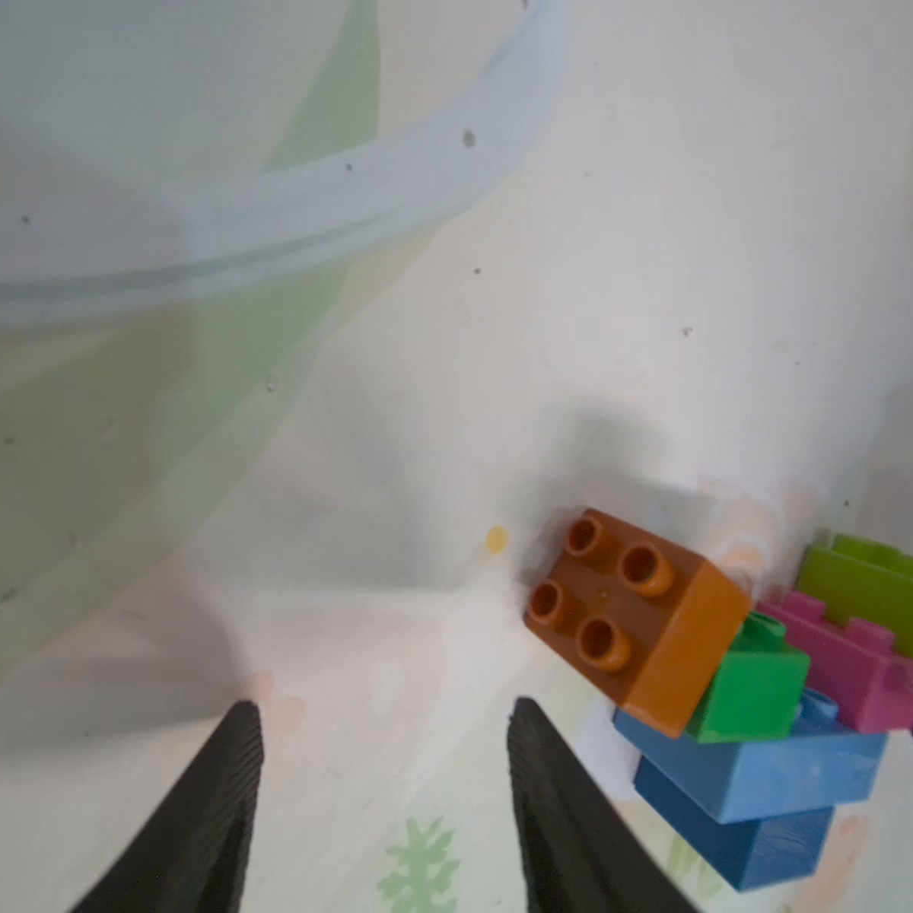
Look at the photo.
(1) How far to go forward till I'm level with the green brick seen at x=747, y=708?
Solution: ~0.6 inches
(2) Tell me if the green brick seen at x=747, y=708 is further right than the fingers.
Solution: yes
